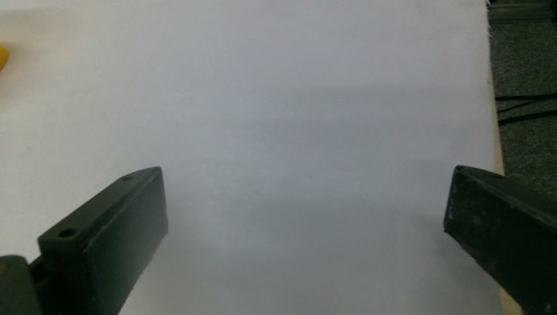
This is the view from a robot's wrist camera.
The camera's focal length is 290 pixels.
In camera coordinates, point 418,222 has a depth of 4.5 inches.
Relative to the camera, point 465,49 sits at a depth of 6.0 inches.
Of point 520,142 and point 143,138, the one with the larger depth is point 520,142.
Point 543,87 lies at roughly 36.3 inches from the camera.
Between point 397,176 and point 445,295, the nearer to the camera turns out to be point 445,295.
A string stretched from point 543,87 to point 445,295 would measure 46.7 inches.
